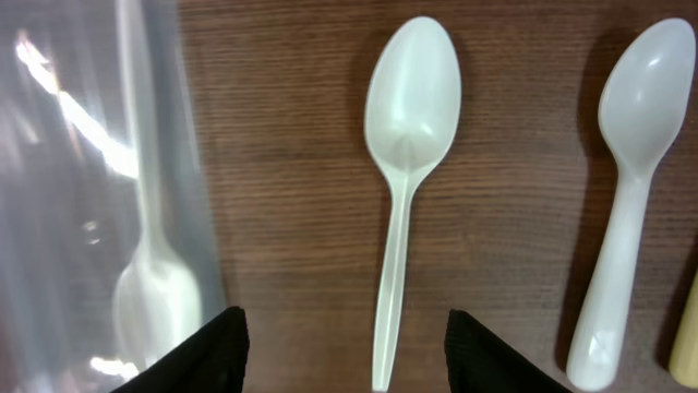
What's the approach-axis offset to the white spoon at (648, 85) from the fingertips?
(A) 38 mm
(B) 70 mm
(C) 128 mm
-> (B) 70 mm
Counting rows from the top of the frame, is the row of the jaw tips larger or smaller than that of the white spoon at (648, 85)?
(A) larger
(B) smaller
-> (A) larger
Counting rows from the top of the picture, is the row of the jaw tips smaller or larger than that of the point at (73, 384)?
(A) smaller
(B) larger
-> (A) smaller
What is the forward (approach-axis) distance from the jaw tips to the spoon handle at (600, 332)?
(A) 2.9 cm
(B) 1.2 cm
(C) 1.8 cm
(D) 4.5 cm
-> (D) 4.5 cm
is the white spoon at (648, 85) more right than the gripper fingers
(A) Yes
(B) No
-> (A) Yes
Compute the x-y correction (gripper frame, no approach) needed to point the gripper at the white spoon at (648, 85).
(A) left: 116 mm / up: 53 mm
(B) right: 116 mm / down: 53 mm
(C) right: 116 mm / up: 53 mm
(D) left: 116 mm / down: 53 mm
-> (C) right: 116 mm / up: 53 mm
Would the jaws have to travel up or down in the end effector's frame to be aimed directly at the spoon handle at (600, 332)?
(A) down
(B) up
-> (A) down
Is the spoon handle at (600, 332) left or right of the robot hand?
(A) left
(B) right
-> (B) right
